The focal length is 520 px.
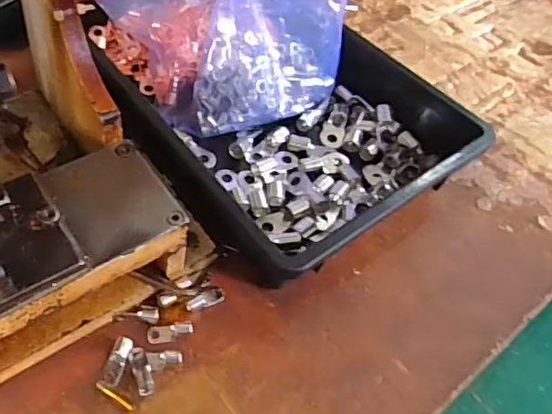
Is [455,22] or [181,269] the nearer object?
[181,269]

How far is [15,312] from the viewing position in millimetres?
292

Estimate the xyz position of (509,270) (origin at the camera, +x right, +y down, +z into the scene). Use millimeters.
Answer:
(183, 47, 486)

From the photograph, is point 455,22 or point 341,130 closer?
point 341,130

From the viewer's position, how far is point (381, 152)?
1.683ft

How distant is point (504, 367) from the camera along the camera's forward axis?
1287mm

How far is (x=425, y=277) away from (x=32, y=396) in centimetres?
31.3

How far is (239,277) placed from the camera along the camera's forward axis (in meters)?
0.43

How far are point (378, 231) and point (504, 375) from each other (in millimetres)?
946

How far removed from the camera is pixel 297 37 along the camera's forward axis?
19.06 inches

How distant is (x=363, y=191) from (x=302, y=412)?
7.77 inches

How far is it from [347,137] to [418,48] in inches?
7.68

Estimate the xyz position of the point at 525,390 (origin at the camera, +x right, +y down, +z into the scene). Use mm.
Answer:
(486, 362, 1259)

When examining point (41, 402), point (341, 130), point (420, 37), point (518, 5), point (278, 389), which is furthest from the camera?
point (518, 5)

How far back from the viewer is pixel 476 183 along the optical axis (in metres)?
0.53

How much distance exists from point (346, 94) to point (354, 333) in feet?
0.80

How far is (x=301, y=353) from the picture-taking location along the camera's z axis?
1.335ft

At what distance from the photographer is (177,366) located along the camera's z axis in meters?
0.37

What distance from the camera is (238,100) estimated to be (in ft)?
1.53

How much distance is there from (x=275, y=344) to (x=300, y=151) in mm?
187

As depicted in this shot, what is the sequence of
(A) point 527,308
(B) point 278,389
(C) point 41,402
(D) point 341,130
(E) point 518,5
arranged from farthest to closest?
(E) point 518,5 > (D) point 341,130 > (A) point 527,308 > (B) point 278,389 > (C) point 41,402

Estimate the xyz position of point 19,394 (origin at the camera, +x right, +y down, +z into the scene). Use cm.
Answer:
(-17.1, 12.5, 33.9)

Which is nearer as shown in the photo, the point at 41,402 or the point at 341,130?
the point at 41,402
